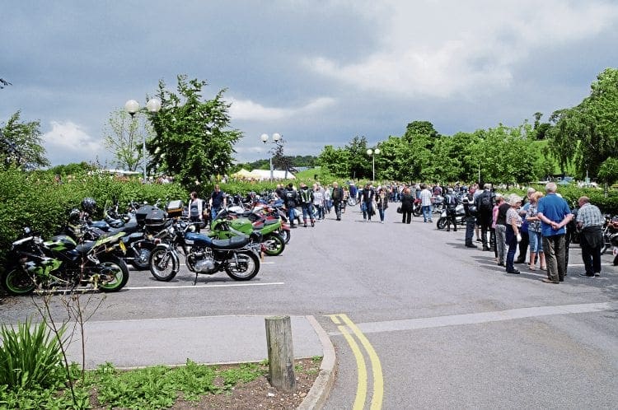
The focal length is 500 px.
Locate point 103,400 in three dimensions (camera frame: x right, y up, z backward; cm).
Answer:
(-187, -178, -450)

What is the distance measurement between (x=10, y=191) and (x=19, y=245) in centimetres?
110

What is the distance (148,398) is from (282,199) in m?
15.9

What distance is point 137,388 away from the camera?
15.6ft

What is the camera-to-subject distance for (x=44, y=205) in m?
10.1

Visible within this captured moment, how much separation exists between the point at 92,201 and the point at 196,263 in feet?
11.3

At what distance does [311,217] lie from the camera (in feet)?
71.8

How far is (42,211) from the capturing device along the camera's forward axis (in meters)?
10.0

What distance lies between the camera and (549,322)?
733cm

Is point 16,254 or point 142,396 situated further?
point 16,254

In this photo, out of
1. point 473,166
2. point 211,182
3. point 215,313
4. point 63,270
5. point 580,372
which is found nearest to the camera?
point 580,372

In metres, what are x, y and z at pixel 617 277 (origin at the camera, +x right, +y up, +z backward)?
(6.77, -1.60, -10.88)

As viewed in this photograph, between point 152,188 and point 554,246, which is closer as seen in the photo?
point 554,246

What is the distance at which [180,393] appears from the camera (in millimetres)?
4711

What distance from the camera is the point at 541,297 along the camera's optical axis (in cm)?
894

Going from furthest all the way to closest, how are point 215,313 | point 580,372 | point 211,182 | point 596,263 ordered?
point 211,182, point 596,263, point 215,313, point 580,372

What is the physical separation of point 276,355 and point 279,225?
9.48m

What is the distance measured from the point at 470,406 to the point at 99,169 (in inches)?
569

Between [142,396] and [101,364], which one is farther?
[101,364]

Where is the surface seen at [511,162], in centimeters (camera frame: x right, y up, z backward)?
(1890, 397, -4634)

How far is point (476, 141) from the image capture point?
63406 millimetres

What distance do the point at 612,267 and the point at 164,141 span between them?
17.7 metres

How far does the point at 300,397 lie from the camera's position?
474 centimetres
